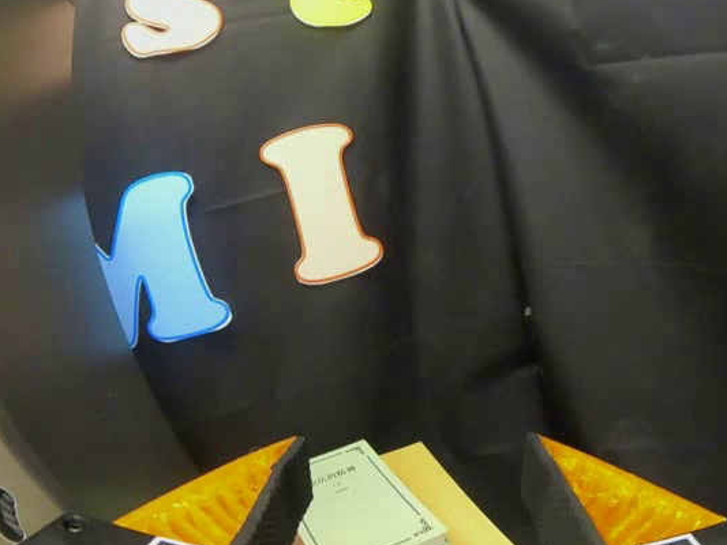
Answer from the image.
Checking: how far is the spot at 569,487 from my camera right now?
Approximately 3.9 inches.

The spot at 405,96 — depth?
Depth: 30.3 inches.

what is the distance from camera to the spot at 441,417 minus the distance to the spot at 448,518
About 11.4 inches further away.

